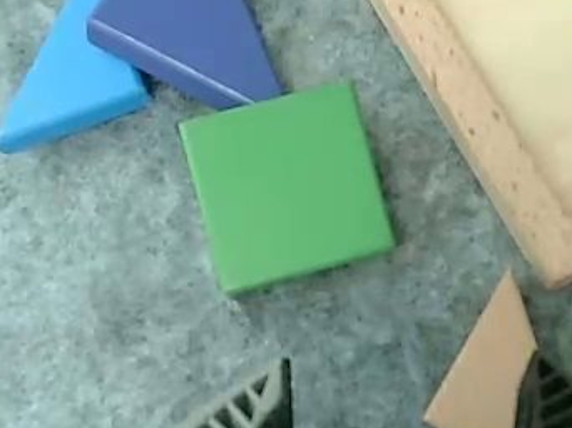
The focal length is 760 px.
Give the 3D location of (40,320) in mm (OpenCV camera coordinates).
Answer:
(-46, 20, 149)

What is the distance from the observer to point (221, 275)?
130 millimetres

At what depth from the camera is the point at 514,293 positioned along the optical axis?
0.417ft

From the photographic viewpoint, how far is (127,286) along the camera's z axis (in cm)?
14.8

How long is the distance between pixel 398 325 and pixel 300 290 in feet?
0.065

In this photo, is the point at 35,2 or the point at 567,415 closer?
the point at 567,415

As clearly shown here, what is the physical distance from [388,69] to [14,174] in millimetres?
77

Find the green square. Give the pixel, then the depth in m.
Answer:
[285, 183], 0.133 m

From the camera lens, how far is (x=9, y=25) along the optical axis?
0.545 feet

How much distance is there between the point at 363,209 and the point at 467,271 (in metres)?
0.026

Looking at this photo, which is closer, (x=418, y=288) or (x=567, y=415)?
(x=567, y=415)

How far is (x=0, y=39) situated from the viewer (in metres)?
0.165

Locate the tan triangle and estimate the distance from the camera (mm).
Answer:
(489, 388), 124 mm

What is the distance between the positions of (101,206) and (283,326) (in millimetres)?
43

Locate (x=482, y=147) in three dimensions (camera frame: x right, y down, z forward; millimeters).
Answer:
(35, -12, 136)

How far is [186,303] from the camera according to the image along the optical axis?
0.479 feet

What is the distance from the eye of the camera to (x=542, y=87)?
0.145 metres

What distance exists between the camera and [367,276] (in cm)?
14.4
